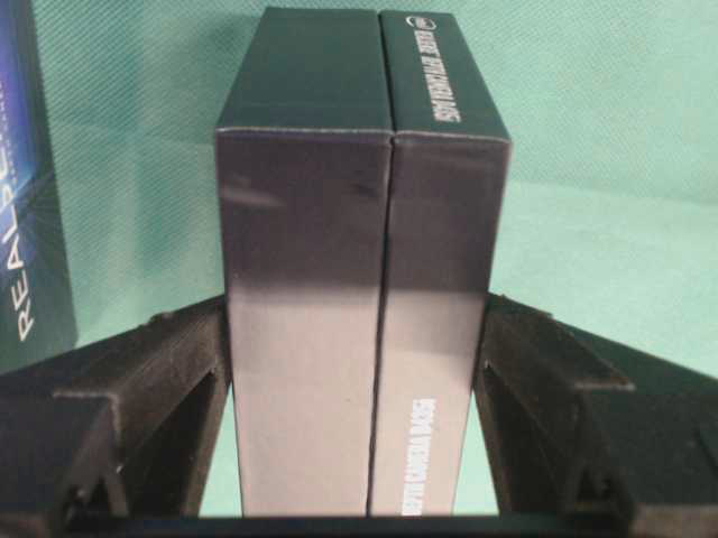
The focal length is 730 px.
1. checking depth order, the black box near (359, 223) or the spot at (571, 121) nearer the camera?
The black box near (359, 223)
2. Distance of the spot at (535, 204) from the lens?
25.1 centimetres
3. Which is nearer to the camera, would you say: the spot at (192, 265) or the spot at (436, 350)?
The spot at (436, 350)
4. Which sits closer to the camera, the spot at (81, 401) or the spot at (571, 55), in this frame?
The spot at (81, 401)
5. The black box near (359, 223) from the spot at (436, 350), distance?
3.3 centimetres
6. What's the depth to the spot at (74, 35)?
21.3 centimetres
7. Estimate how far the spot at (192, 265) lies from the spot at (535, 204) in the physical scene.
11.9 centimetres
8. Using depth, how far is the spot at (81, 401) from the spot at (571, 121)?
19.3 centimetres
